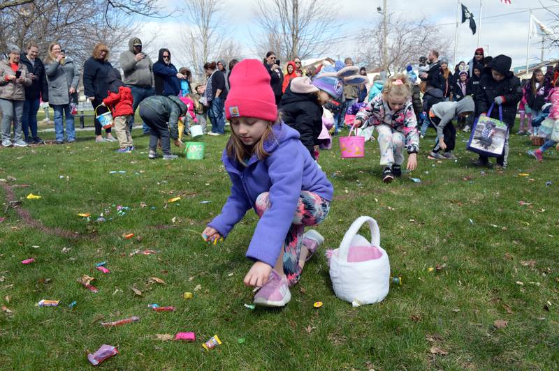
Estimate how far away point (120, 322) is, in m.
2.891
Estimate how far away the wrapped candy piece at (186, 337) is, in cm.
274.4
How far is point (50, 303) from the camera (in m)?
3.086
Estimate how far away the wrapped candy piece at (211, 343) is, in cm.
268.4
